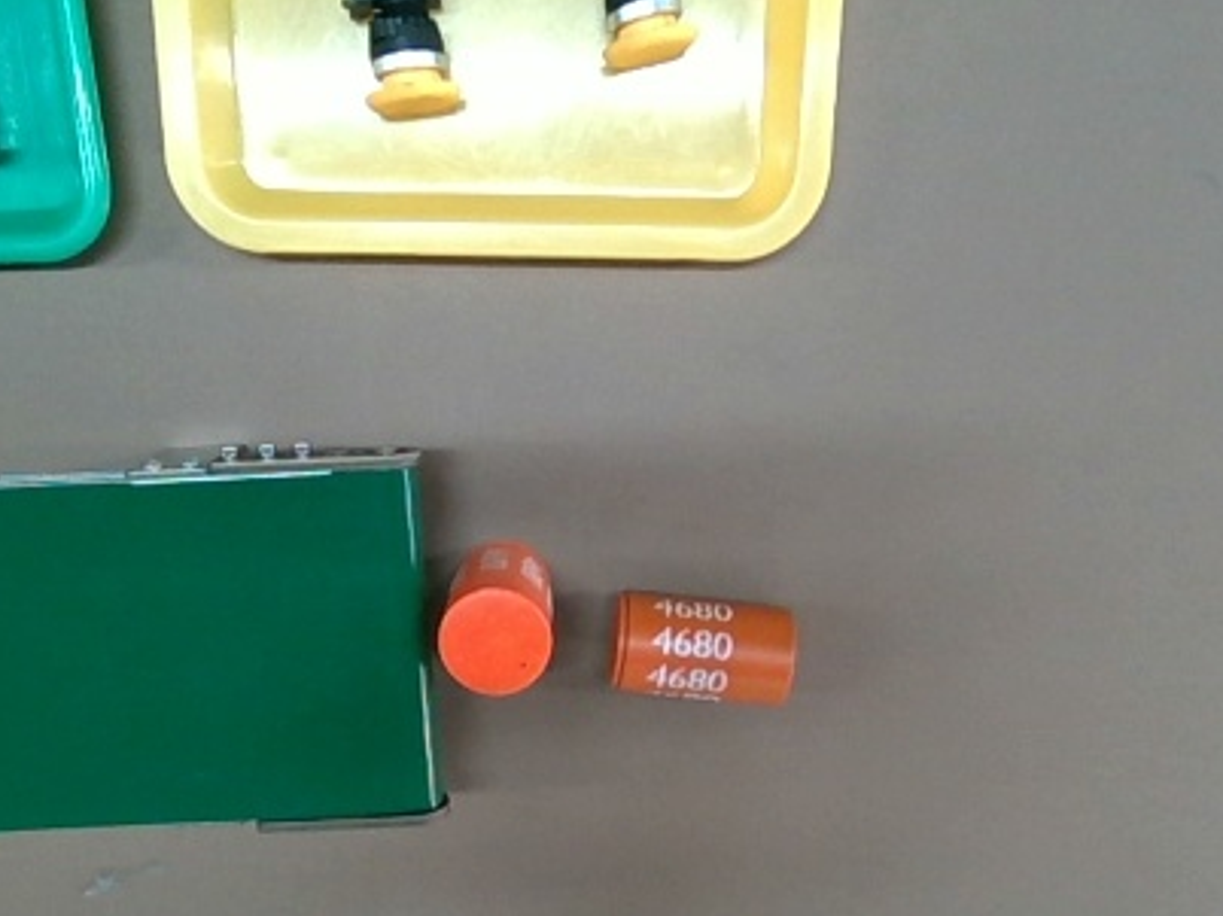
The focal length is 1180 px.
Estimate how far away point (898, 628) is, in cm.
56.4
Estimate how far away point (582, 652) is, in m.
0.56
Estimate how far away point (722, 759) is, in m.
0.58
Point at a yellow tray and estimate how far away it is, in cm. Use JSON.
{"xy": [695, 156], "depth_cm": 49.6}
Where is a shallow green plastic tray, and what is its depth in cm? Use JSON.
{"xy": [38, 208], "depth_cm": 49.2}
